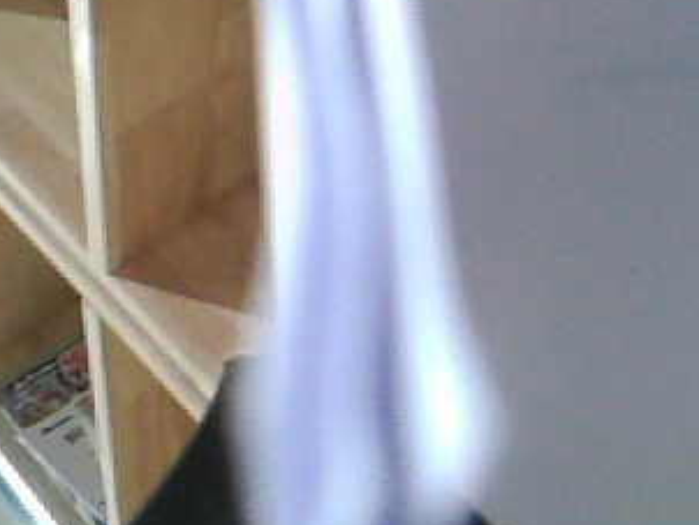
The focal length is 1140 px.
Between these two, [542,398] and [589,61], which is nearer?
[589,61]

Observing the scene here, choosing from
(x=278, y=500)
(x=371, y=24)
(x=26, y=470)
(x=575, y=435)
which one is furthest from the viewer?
(x=26, y=470)

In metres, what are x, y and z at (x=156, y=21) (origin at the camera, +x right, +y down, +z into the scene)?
(-0.090, -0.112, 0.521)

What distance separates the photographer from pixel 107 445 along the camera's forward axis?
0.809m

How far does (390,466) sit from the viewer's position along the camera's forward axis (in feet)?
0.327

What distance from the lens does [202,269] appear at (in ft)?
2.079

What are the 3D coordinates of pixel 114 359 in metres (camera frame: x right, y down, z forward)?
(-0.147, 0.060, 0.718)

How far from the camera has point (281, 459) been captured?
10.0 cm

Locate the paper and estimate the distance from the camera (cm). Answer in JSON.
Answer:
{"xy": [357, 234], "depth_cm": 10.9}

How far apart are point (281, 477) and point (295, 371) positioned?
0.017 m

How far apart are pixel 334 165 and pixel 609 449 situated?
0.143 metres

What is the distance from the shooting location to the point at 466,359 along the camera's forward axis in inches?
11.30

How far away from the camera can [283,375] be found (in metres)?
0.111

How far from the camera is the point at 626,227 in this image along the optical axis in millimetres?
224

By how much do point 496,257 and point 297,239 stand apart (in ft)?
0.575

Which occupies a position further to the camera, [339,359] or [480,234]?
[480,234]

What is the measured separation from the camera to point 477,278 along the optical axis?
0.277 meters

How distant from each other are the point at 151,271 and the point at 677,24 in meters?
0.449
